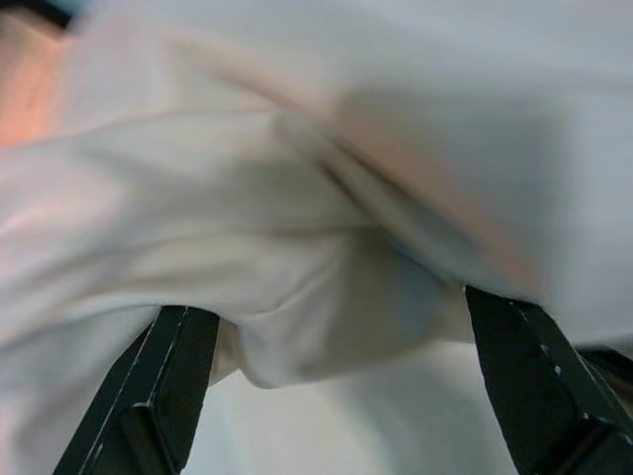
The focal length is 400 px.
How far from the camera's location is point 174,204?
8.3 centimetres

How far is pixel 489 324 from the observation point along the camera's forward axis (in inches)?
3.58

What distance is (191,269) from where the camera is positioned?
0.084 metres

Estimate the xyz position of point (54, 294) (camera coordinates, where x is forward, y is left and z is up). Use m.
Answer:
(0.078, 0.052, -0.011)

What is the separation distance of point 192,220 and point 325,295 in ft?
0.127

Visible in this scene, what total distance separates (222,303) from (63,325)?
0.031m

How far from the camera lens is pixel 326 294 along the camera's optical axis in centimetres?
10.3

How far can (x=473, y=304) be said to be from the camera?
9.0cm

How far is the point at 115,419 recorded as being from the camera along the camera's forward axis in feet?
0.216

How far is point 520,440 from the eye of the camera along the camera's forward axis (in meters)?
0.078

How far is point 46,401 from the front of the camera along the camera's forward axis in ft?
0.263

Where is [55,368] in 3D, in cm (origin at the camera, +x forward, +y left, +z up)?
(8.0, 5.3, -2.7)

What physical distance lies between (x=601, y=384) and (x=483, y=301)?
0.027m

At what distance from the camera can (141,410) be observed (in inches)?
2.59

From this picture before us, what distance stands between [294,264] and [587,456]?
66mm

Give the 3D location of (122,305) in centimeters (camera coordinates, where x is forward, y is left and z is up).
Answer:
(8.1, 4.0, -1.4)

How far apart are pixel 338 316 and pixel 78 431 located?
0.062m
